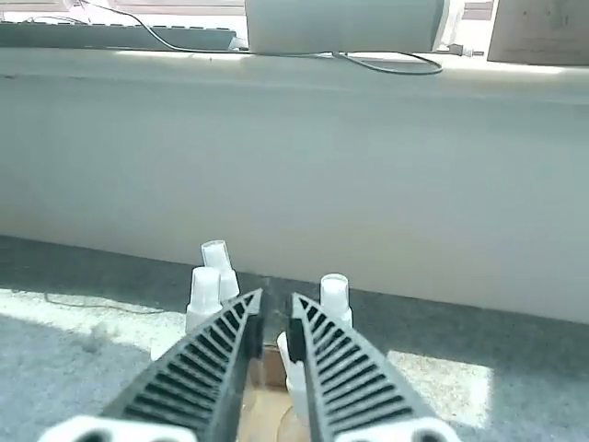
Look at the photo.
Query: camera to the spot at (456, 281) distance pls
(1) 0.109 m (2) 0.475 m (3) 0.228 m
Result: 2
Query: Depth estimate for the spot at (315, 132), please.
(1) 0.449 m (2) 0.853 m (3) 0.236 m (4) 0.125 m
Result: 1
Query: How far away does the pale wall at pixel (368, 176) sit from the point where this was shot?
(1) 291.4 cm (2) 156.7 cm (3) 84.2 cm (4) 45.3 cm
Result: 4
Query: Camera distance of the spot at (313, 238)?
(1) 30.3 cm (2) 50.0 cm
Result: 2
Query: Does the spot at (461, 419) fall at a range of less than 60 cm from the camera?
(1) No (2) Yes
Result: 2
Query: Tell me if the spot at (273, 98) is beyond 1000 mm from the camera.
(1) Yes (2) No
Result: 2
